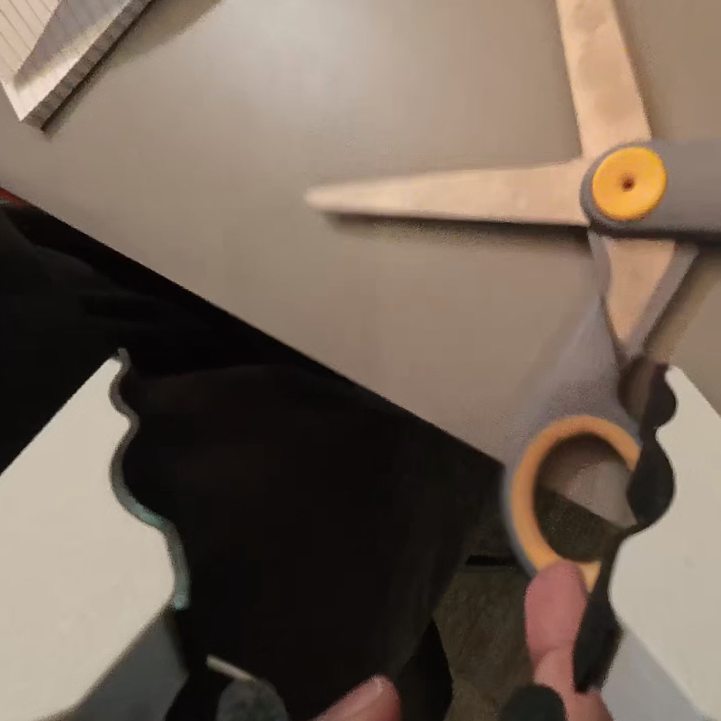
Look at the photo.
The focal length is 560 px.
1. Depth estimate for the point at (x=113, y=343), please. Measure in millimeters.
219
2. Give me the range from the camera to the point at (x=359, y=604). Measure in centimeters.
21.2
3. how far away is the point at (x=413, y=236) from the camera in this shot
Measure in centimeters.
17.2
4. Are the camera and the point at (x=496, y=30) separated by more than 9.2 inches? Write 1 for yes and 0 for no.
0
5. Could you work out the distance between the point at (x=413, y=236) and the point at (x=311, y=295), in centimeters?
3.9
